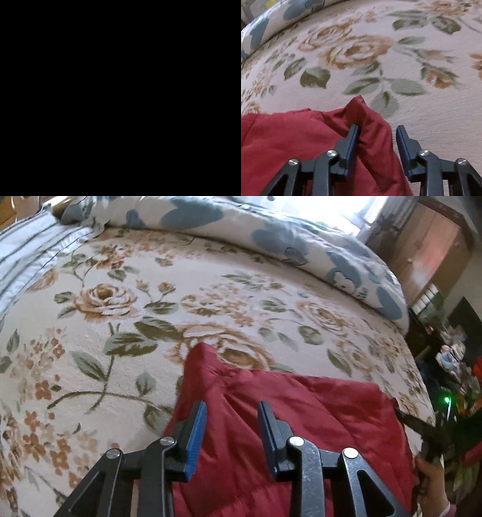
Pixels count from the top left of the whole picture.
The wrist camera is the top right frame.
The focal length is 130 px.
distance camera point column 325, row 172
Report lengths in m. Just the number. 0.064
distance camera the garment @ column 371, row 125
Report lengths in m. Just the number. 0.125
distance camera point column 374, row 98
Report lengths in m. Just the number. 0.193
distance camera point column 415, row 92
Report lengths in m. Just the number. 0.177
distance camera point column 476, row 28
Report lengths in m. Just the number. 0.196
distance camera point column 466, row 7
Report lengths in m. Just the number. 0.241
